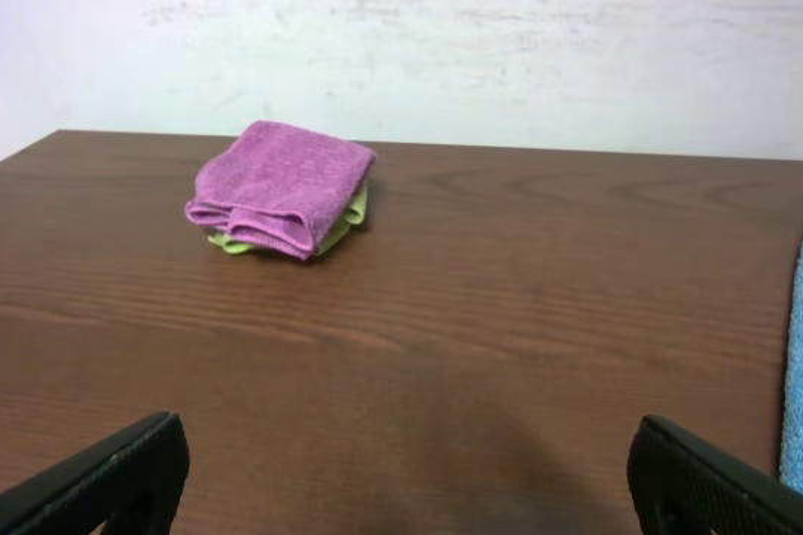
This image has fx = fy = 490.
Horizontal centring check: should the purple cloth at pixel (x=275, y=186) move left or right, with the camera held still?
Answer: right
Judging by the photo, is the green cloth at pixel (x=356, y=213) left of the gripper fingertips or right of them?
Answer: left
